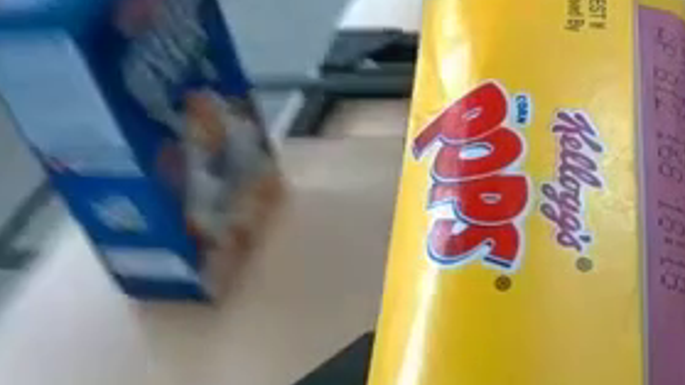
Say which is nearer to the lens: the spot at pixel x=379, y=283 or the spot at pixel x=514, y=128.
The spot at pixel x=514, y=128 sits closer.
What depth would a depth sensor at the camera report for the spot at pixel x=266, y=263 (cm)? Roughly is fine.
Roughly 32 centimetres.
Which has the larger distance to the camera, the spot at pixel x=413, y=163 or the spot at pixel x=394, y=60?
Farther: the spot at pixel x=394, y=60
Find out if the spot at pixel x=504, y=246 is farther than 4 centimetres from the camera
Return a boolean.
True
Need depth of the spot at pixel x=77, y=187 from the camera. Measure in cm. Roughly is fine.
I'd say 28 centimetres.
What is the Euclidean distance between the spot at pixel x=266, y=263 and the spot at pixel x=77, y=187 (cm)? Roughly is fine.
Roughly 8 centimetres.
